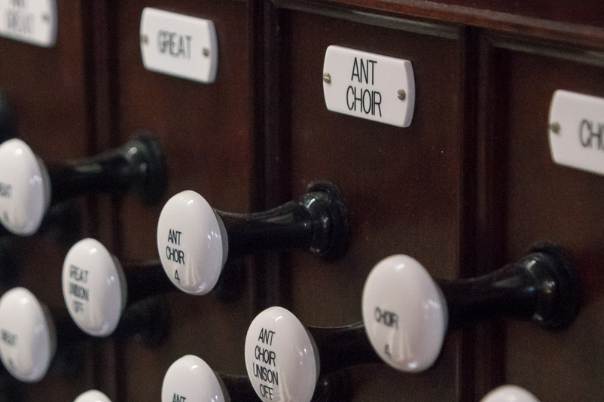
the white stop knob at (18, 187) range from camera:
78.1 centimeters
